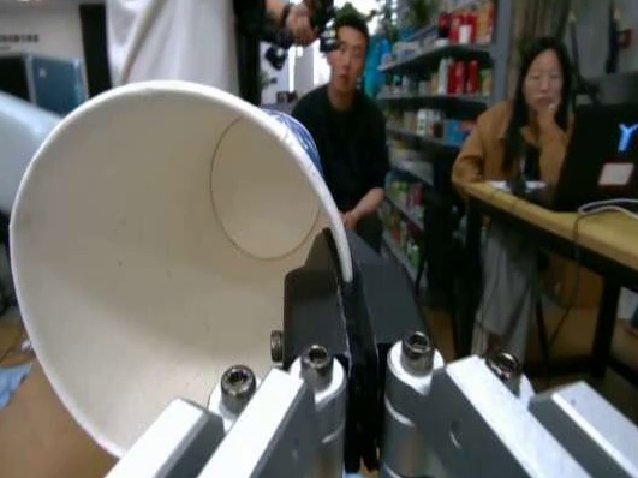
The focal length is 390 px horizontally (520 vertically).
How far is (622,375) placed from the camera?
6.037 feet

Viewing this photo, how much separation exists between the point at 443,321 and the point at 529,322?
2.338 ft

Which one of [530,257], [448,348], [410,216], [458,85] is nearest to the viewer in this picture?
[530,257]

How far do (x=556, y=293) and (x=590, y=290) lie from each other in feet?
0.616

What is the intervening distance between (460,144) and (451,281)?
3.070 ft

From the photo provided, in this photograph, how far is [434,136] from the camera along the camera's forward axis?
2735 millimetres

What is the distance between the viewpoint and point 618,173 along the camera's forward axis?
1266 mm

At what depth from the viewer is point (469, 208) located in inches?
67.80

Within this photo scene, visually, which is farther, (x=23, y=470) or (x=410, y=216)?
(x=410, y=216)

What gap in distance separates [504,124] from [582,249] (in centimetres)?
78.8

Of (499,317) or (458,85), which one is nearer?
(499,317)

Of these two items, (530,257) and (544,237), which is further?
(530,257)

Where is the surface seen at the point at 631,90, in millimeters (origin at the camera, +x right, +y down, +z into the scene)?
(1900, -676, 2479)

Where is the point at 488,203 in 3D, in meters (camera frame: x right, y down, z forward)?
(0.673, -0.104, 1.587)

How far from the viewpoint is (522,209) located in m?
1.364

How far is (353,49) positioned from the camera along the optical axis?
5.450ft

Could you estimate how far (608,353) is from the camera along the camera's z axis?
74.47 inches

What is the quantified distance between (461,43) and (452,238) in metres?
1.132

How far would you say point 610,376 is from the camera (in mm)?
1923

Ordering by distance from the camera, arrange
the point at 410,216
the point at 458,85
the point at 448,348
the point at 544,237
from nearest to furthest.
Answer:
the point at 544,237, the point at 448,348, the point at 458,85, the point at 410,216

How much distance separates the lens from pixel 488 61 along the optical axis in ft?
8.283

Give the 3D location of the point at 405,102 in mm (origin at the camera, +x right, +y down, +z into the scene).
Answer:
(735, -867, 3376)

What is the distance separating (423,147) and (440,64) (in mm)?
600
